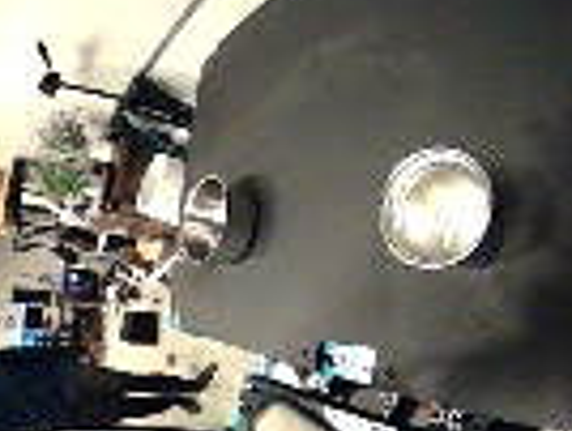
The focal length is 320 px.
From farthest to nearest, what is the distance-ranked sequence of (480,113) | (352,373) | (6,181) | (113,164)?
(6,181) > (113,164) > (352,373) > (480,113)

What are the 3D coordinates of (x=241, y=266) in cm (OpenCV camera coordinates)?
(-8.9, 10.2, 63.7)

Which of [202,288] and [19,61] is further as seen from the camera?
[19,61]

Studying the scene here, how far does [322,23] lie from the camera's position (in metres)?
0.632

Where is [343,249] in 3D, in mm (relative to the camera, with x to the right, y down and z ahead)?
(84, 48, 467)

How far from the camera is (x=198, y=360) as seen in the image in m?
2.418

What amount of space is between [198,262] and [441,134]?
49.5 centimetres

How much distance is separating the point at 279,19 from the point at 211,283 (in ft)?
2.229

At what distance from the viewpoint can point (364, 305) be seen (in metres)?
0.416

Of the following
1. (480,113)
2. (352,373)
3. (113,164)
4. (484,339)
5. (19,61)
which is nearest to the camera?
(484,339)

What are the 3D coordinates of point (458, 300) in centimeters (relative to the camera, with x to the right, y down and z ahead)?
(19.2, 8.7, 33.0)

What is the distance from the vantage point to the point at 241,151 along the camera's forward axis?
29.27 inches

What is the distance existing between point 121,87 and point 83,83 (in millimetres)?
180

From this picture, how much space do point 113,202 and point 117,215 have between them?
98mm

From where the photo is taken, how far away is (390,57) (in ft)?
1.590

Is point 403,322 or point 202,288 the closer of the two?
point 403,322

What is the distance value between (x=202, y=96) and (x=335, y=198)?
2.353ft

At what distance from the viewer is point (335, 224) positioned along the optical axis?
1.607 feet

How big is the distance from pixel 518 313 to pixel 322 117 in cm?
42.4

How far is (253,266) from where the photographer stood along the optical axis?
605 mm

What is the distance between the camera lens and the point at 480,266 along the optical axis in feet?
1.027

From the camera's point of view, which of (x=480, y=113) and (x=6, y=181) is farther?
(x=6, y=181)

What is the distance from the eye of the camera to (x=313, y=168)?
1.819 ft
